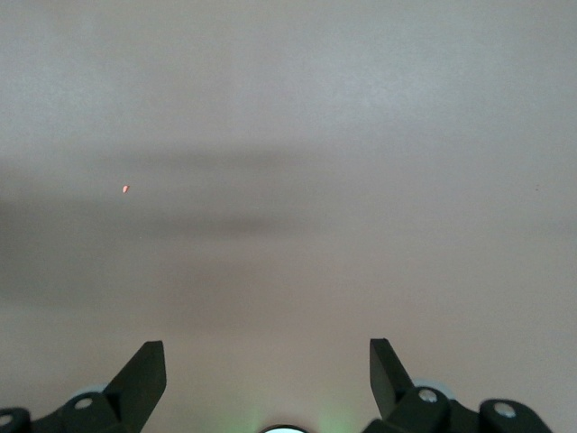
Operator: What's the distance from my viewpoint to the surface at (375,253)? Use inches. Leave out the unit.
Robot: 22.6
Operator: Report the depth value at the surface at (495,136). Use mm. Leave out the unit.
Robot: 512
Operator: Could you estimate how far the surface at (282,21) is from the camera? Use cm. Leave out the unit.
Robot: 48.6
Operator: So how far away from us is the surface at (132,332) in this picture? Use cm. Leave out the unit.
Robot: 64.8
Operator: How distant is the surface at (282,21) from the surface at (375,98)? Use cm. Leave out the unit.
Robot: 17.1
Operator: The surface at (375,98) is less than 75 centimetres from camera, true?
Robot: Yes.
